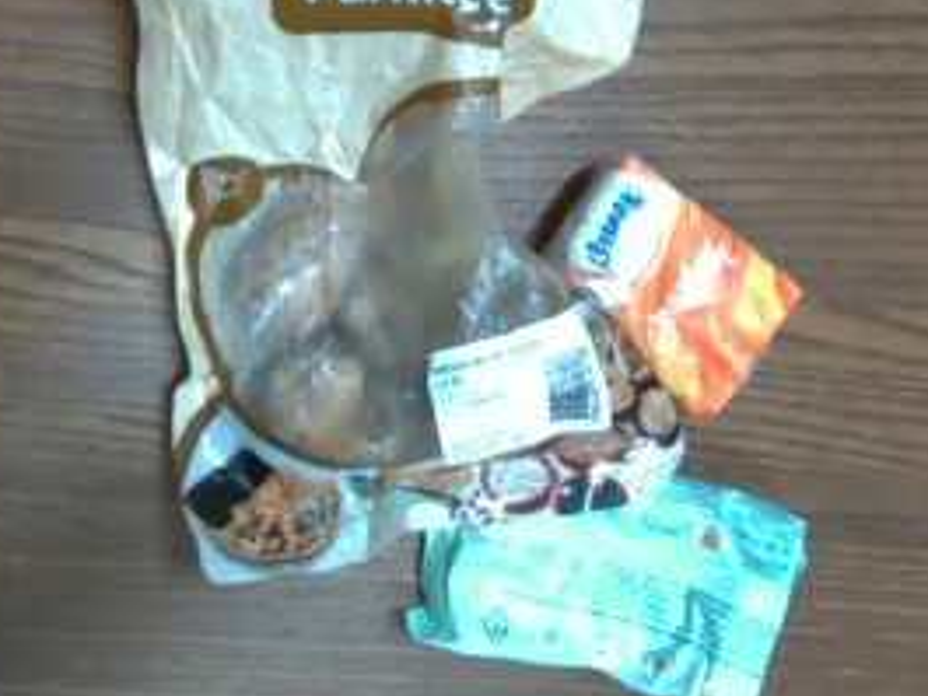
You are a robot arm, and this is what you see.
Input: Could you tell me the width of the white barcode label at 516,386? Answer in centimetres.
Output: 3.1 cm
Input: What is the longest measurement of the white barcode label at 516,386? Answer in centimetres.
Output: 4.6 cm
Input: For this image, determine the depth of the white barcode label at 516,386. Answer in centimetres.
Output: 30.8 cm
